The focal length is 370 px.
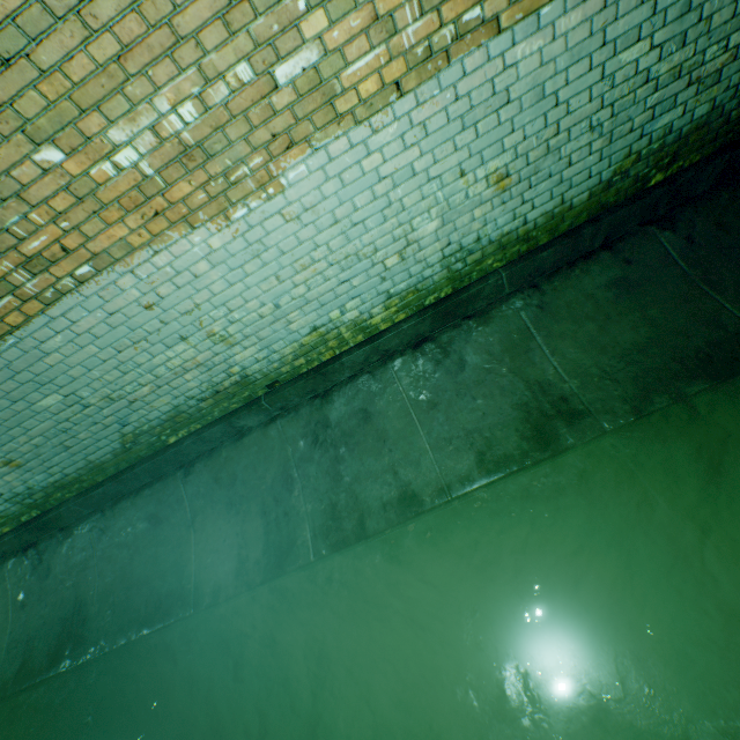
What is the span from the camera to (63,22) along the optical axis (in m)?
1.63

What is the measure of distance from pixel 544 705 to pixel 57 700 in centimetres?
434

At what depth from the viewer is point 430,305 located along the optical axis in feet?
11.1

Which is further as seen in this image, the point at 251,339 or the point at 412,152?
the point at 251,339

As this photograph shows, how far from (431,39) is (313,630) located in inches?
158

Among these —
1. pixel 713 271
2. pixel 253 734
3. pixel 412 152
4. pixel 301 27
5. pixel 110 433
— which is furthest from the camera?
pixel 110 433

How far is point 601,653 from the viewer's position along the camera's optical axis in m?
2.12

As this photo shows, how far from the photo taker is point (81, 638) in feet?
11.8

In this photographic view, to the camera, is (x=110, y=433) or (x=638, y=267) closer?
(x=638, y=267)

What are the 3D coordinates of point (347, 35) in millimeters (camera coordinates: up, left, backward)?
(1766, 119, -1952)

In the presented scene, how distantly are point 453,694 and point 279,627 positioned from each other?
1437 mm

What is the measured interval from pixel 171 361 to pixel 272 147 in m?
1.91

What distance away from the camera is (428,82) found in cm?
220

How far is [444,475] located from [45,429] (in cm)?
355

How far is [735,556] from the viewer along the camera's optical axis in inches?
83.4

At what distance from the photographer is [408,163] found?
8.19 ft

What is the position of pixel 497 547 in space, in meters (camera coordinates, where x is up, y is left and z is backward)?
(-1.28, -0.92, -2.66)

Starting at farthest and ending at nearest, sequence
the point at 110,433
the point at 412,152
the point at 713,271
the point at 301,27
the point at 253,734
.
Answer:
the point at 110,433 > the point at 713,271 > the point at 253,734 > the point at 412,152 > the point at 301,27

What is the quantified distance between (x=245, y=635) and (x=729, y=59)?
18.3ft

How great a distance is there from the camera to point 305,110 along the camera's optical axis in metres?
2.14

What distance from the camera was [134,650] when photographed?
3438 mm

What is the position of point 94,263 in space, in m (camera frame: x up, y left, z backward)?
(0.71, 1.82, -2.44)

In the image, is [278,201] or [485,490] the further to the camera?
[485,490]
